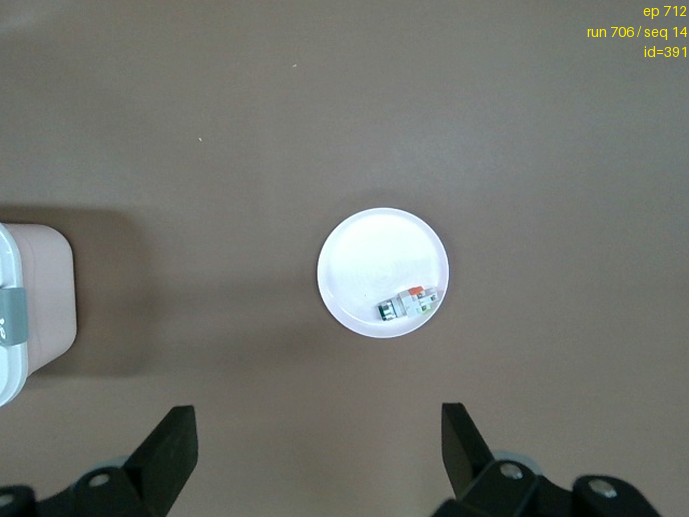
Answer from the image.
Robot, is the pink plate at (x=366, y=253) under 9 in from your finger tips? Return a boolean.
false
